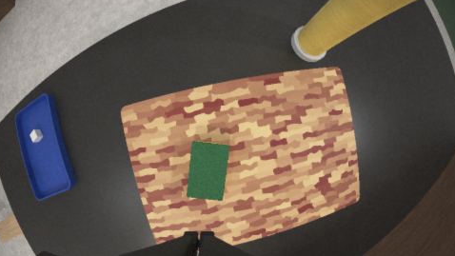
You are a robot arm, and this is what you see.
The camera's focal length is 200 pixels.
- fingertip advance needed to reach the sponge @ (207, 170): 27.3 cm
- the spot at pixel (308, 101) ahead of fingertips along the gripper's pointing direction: 32.2 cm
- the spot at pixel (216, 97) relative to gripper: right: 1.1 cm / up: 14.1 cm / forward: 31.1 cm
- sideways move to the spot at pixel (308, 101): right: 22.1 cm
